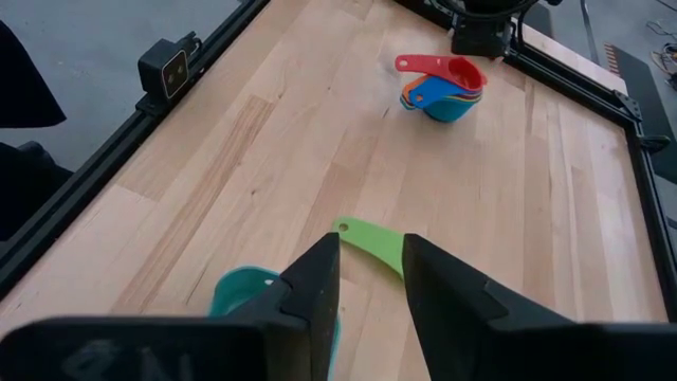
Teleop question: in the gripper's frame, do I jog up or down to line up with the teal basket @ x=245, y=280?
Down
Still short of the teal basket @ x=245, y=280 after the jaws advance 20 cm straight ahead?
No
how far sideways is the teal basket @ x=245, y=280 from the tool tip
Left by 3.4 in
